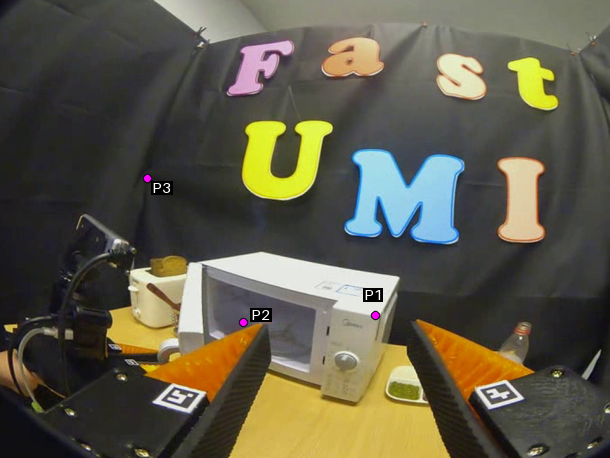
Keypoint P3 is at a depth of 112.0 cm.
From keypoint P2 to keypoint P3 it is 89.6 cm.
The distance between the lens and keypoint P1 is 38.5 cm.
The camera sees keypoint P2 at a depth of 66.7 cm.
